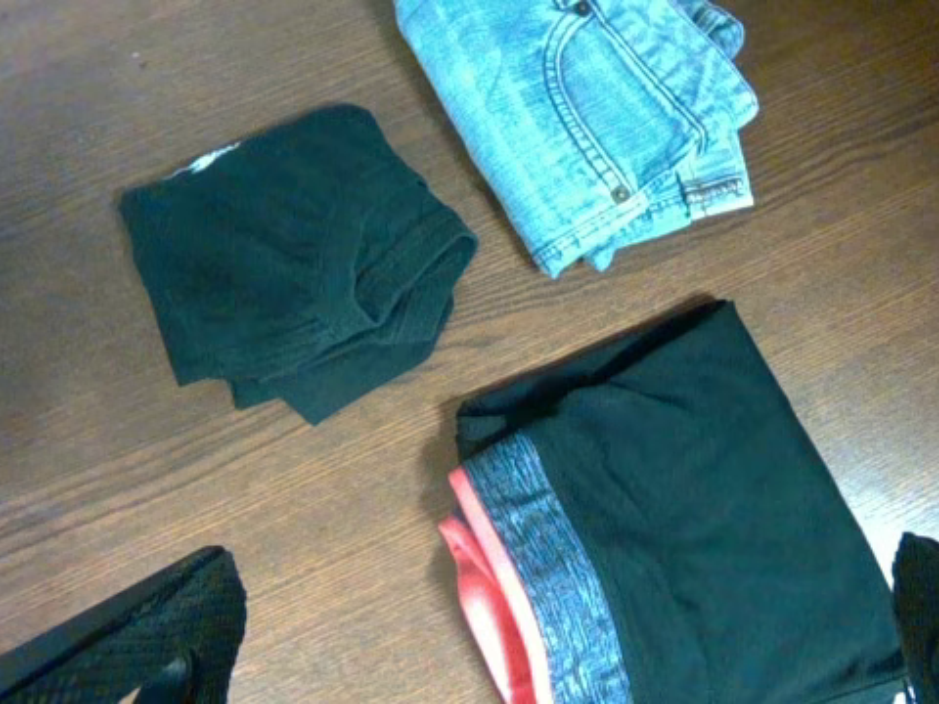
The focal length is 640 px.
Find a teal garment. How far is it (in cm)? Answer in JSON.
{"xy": [302, 245], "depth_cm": 33.6}
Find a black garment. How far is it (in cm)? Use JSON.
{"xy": [689, 478], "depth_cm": 33.5}
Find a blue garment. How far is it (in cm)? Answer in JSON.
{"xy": [597, 96], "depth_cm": 35.0}
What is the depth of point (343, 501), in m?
0.346
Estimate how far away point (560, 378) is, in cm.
35.8
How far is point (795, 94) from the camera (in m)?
0.400
